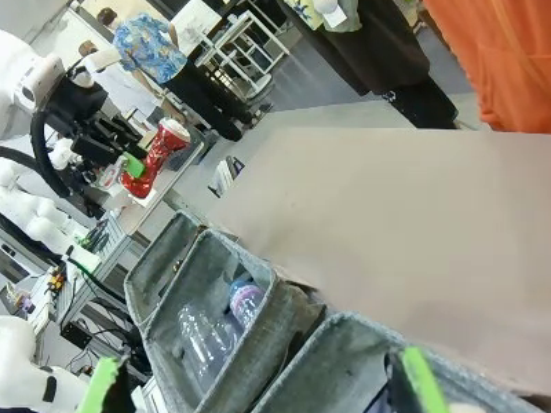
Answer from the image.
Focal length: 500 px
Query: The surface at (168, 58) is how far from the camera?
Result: 429.7 centimetres.
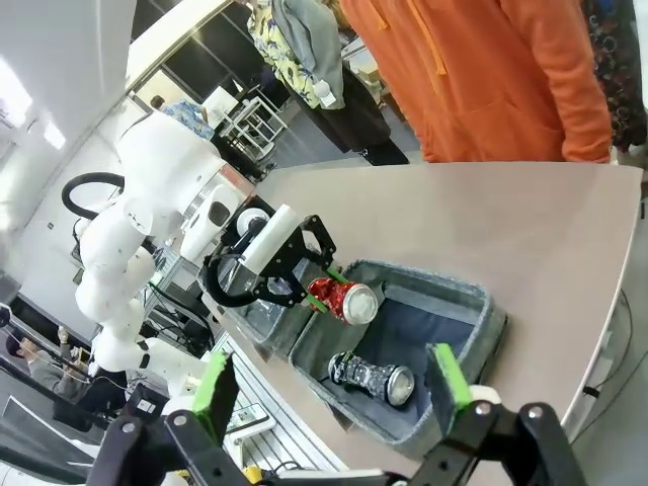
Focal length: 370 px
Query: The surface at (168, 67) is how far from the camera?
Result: 497.7 centimetres.
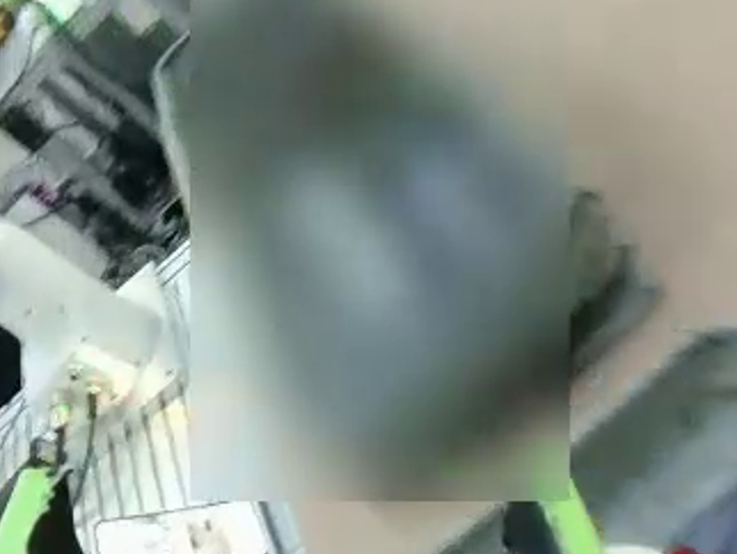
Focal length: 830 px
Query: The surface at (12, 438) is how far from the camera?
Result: 101.0 centimetres.
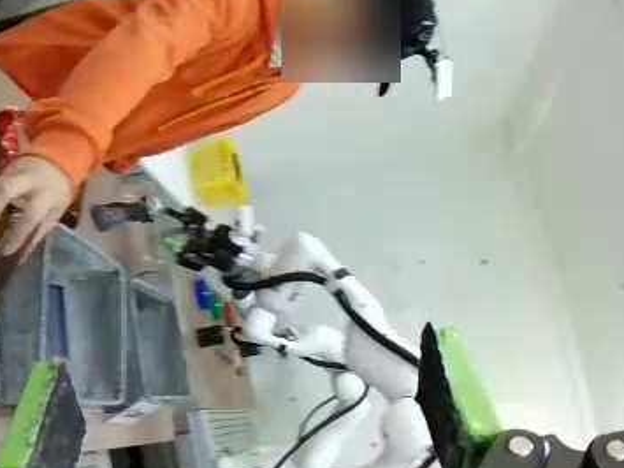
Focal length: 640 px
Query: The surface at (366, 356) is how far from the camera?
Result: 121.4 centimetres.
